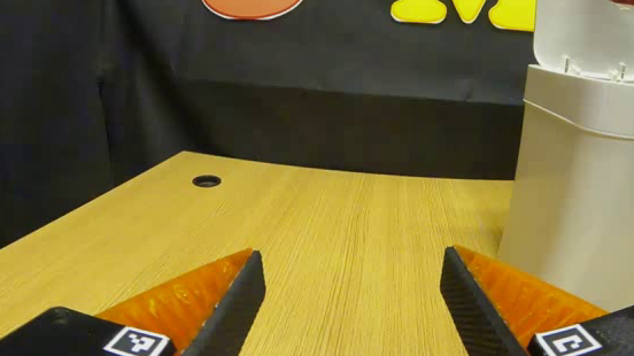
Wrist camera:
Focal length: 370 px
Can you tell how far the surface at (365, 218) is from the camera (m)? Reply in plain English.
Answer:
The depth is 0.540 m.
For this image, is the camera closer to the surface at (395, 111) or not, when compared with the surface at (168, 253)? Yes or no?
Answer:
no
how far is it the surface at (365, 218) to the surface at (175, 121)
Use m. Reply in plain English.
Answer:
It's about 0.487 m.
Tell me the depth offset from the surface at (479, 190) to the surface at (175, 121). Use m. Reply in plain English.
Answer:
It's 0.111 m farther away.
How far from the surface at (168, 253) is the surface at (339, 271) (m)? Reply in plain English.
Answer:
Around 0.206 m.
